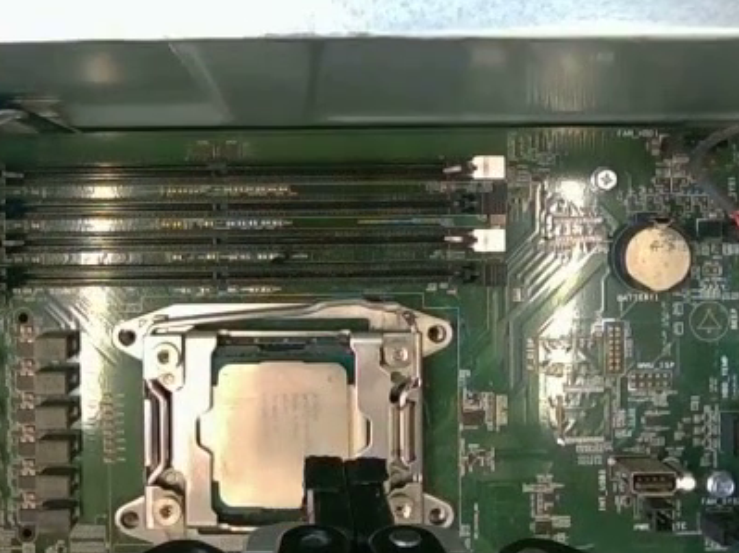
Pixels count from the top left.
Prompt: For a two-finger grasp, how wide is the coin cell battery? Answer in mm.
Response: 24 millimeters

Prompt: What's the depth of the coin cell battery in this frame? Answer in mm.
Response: 220 millimeters

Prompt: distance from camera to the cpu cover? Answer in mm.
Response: 218 millimeters

